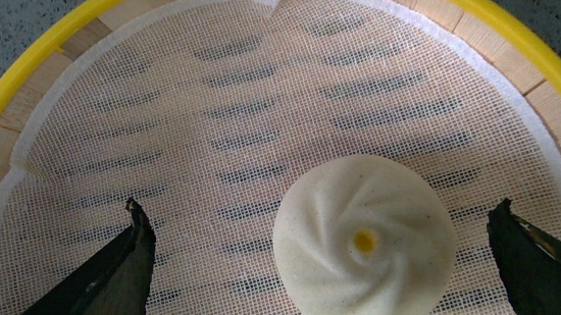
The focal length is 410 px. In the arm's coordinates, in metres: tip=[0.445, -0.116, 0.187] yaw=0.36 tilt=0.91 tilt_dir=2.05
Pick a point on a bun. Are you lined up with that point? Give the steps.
Bun: at (365, 247)
Going straight down, the gripper lands at: (316, 236)
Gap right in the image ≈ 0.013 m
Gap up in the image ≈ -0.004 m
Image right, in the arm's axes = (cos(yaw), sin(yaw)) = (cos(0.36), sin(0.36)) = (0.936, 0.352)
Image up, in the arm's axes = (-sin(yaw), cos(yaw)) = (-0.352, 0.936)
Move = gap right * image right + gap up * image up = 0.013 * (0.936, 0.352) + (-0.004) * (-0.352, 0.936) = (0.014, 0.001) m
Target = tip + move = (0.445, -0.116) + (0.014, 0.001) = (0.459, -0.115) m
Distance to move = sqrt(0.014^2 + 0.001^2) = 0.014 m
Lined up (within 0.02 m)? 0.014 < 0.02, so yes
